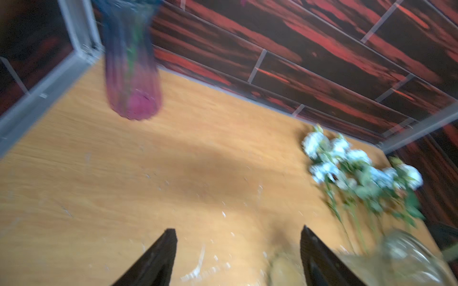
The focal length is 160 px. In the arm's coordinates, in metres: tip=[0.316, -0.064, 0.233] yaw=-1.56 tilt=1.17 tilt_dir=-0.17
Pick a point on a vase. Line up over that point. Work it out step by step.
Vase: pixel (134, 95)
Spot straight below the gripper: (181, 262)
Error right in the picture ≈ -0.150 m
Error up in the picture ≈ 0.253 m
Picture right, in the arm's axes = (cos(yaw), sin(yaw)) = (cos(-1.56), sin(-1.56)) = (0.011, -1.000)
Picture up, in the arm's axes = (-sin(yaw), cos(yaw)) = (1.000, 0.011)
Move = error right × picture right + error up × picture up = -0.150 × (0.011, -1.000) + 0.253 × (1.000, 0.011) = (0.251, 0.153) m
Target = tip + move = (0.316, -0.064) + (0.251, 0.153) = (0.567, 0.089) m
Length of the move = √(0.251² + 0.153²) = 0.294 m
Lined up already (within 0.02 m)? 0.294 ≥ 0.02, so no
